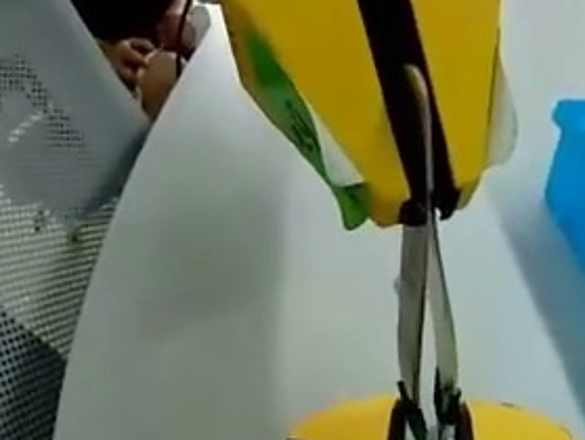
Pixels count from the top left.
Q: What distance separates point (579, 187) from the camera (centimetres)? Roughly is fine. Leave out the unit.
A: 16
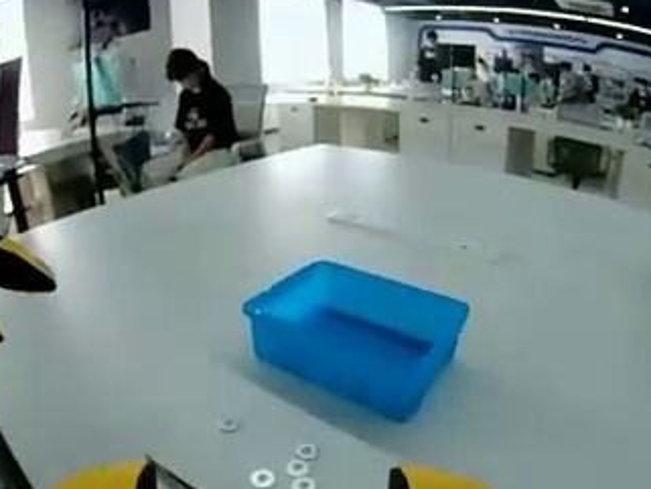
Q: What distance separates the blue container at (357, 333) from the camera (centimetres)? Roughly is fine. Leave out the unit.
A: 41
